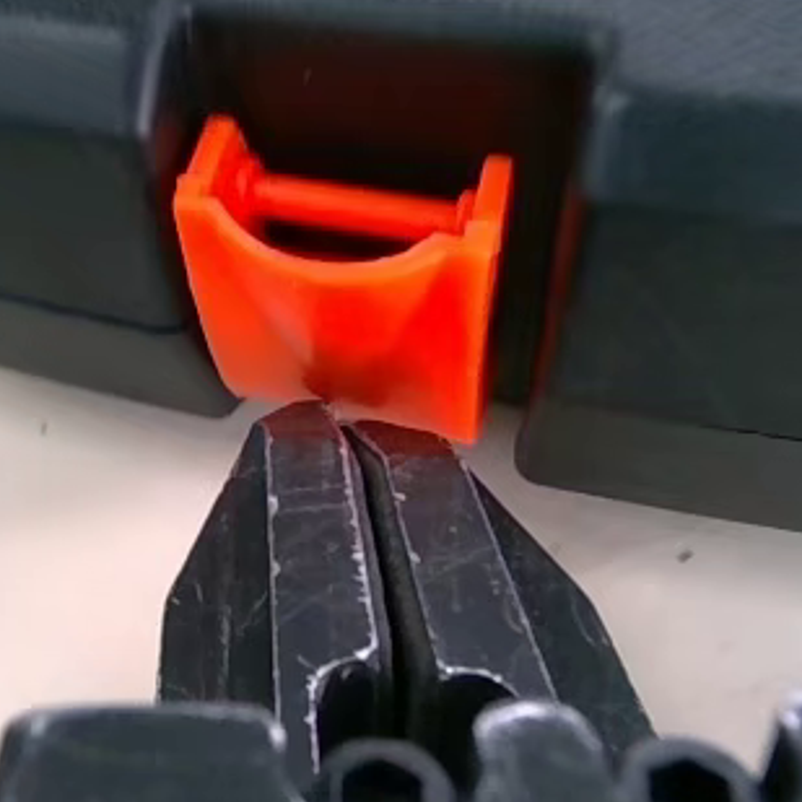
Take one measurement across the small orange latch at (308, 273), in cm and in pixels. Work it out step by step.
Physical size: about 2.6 cm
Opposite edges: (183, 256), (494, 300)
Size in pixels = sqrt((494 - 183)^2 + (300 - 256)^2) = 314 px
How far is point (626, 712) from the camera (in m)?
0.061
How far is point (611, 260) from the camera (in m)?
0.076
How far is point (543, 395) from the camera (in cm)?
9.7
